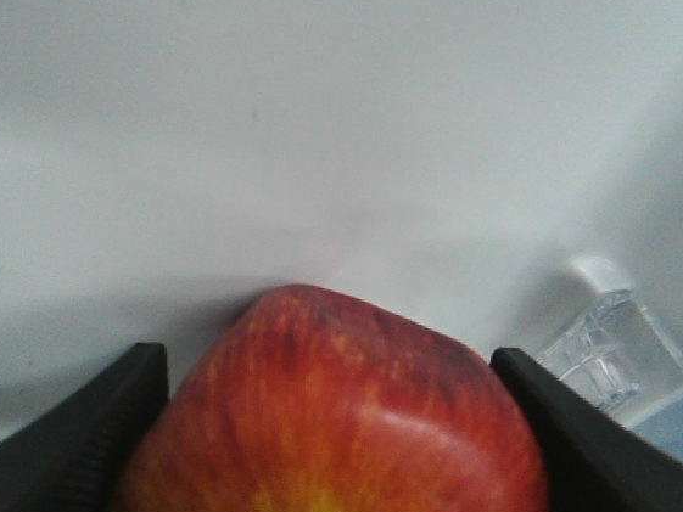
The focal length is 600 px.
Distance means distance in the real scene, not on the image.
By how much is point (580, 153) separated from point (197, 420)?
0.327 feet

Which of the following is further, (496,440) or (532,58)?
(532,58)

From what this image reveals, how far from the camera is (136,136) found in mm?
100

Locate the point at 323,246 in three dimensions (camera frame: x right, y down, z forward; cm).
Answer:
(-0.4, -0.2, 12.9)

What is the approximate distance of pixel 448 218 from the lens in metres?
0.14

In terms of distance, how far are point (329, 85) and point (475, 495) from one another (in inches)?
2.70

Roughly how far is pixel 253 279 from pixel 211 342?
2.3 cm

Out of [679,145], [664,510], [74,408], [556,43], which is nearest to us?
[664,510]

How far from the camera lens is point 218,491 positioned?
80 mm

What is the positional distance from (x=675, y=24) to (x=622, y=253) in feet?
0.19

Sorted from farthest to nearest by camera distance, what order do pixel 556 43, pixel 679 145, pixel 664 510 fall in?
pixel 679 145 → pixel 556 43 → pixel 664 510

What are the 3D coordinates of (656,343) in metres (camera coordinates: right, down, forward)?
(0.080, 0.022, 0.158)

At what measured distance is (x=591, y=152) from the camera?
0.14 metres

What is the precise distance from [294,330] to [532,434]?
4.1 cm

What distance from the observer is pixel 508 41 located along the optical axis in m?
0.11

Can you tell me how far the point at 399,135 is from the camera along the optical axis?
116 millimetres

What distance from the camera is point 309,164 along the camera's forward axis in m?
0.11

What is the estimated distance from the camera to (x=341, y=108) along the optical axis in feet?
0.35

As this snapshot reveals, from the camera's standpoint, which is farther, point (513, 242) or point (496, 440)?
point (513, 242)

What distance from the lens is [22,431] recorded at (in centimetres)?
8.3

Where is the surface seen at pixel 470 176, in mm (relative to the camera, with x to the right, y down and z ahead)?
(27, -17, 130)

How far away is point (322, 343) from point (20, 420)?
0.09m
